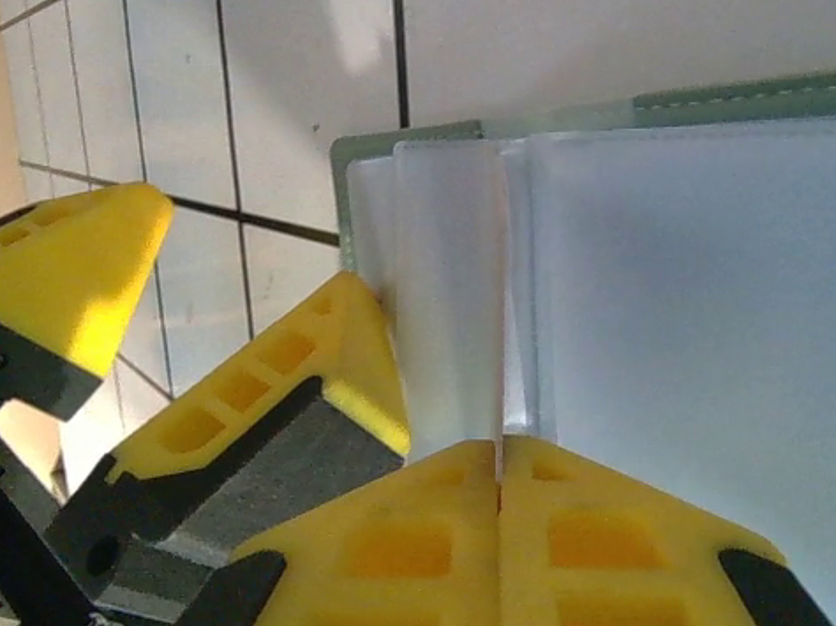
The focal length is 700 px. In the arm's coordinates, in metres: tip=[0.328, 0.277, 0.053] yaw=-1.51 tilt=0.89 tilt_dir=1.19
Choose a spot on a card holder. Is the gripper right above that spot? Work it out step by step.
Card holder: pixel (746, 304)
Where the gripper would land: (640, 411)
Gap right in the picture ~ 0.018 m
Gap up in the picture ~ 0.022 m
Picture right, in the arm's axes = (cos(yaw), sin(yaw)) = (cos(-1.51), sin(-1.51)) = (0.061, -0.998)
Picture up, in the arm's axes = (-sin(yaw), cos(yaw)) = (0.998, 0.061)
Move = gap right * picture right + gap up * picture up = 0.018 * (0.061, -0.998) + 0.022 * (0.998, 0.061) = (0.023, -0.017) m
Target = tip + move = (0.328, 0.277) + (0.023, -0.017) = (0.351, 0.260) m
Distance to move = sqrt(0.023**2 + (-0.017)**2) = 0.029 m
Lined up (within 0.02 m)? 0.029 >= 0.02, so no
